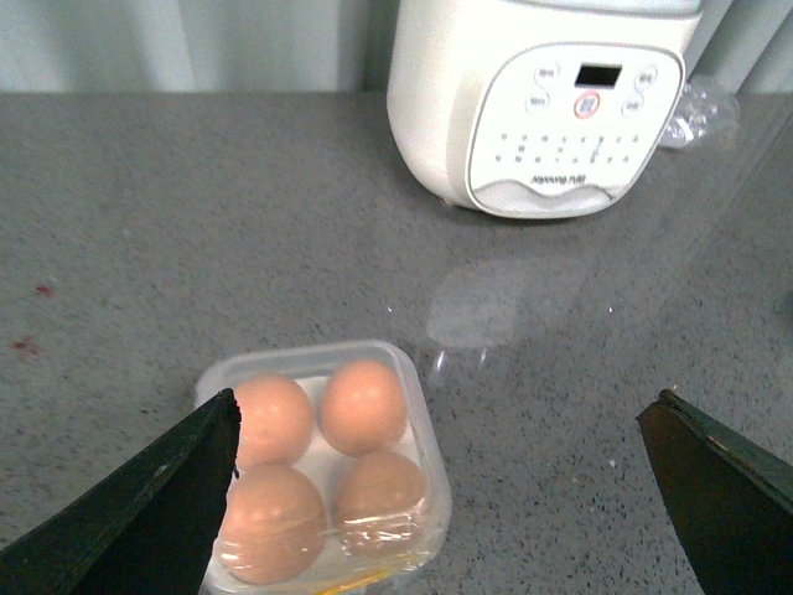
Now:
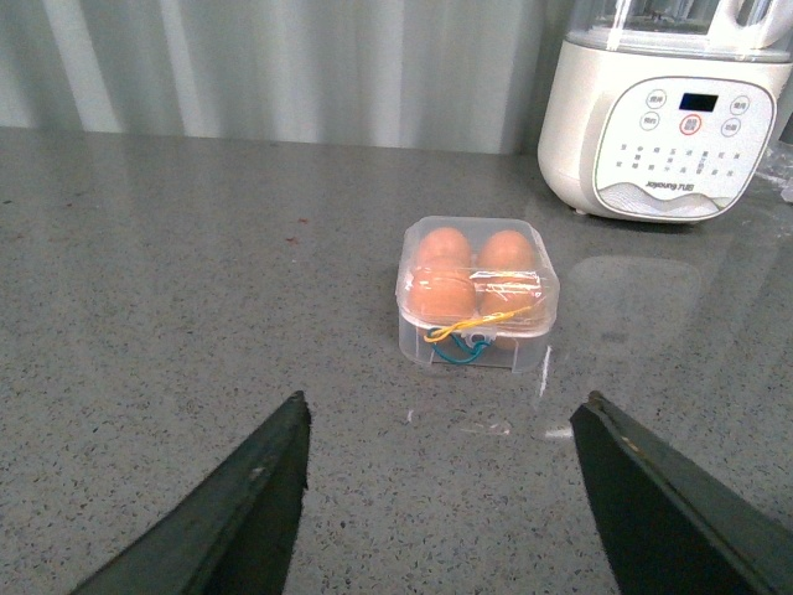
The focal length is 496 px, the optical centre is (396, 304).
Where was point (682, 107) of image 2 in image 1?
[578, 83]
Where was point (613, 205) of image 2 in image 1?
[491, 206]
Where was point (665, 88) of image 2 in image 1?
[559, 58]
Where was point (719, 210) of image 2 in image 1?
[611, 199]
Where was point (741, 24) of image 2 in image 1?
out of view
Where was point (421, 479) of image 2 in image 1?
out of view
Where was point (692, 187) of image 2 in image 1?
[583, 179]
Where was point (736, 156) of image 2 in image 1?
[635, 140]
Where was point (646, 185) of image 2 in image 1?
[531, 181]
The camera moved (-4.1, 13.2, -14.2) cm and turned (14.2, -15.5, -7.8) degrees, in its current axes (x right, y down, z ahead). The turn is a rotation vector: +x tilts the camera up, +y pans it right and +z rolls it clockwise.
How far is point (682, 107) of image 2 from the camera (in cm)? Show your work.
Same point in image 1: (578, 83)
Lens distortion: small
Corrected for the turn = (578, 83) rotated by (-14.2, 15.5, 7.8) degrees = (754, 234)
Disparity in y = 234 - 107 = 127 px
Pixels from centre = 234 - 304 = -70 px
Depth = (focal length * move down - pixels from centre * move ahead) / disparity = (496 * 13.2 - (-70) * (-14.2)) / 127 = (6547.2 - 994) / 127 = 5553.2 / 127 = 43.7 cm
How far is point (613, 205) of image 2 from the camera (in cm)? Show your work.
Same point in image 1: (491, 206)
Lens distortion: small
Corrected for the turn = (491, 206) rotated by (-14.2, 15.5, 7.8) degrees = (644, 352)
Disparity in y = 352 - 205 = 147 px
Pixels from centre = 352 - 304 = 48 px
Depth = (focal length * move down - pixels from centre * move ahead) / disparity = (496 * 13.2 - 48 * (-14.2)) / 147 = (6547.2 - (-681.6)) / 147 = 7228.8 / 147 = 49.2 cm
